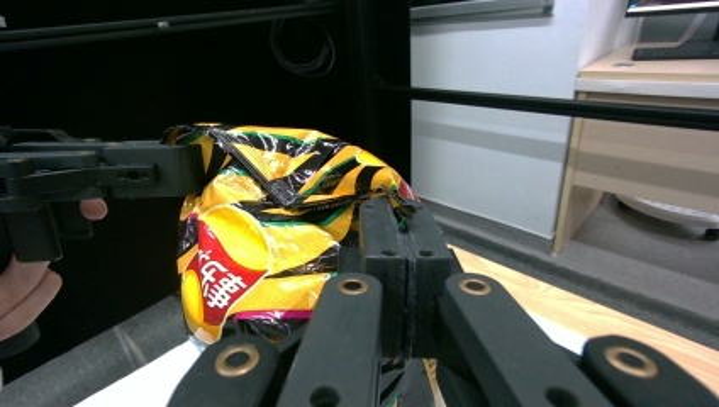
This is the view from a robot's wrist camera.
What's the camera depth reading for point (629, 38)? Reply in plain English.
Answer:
Roughly 1.54m.
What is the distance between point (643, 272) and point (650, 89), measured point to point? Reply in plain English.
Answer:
Around 0.71m, point to point.
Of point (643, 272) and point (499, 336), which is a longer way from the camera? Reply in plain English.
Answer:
Probably point (643, 272).
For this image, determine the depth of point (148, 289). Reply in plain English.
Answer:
Approximately 1.33m.
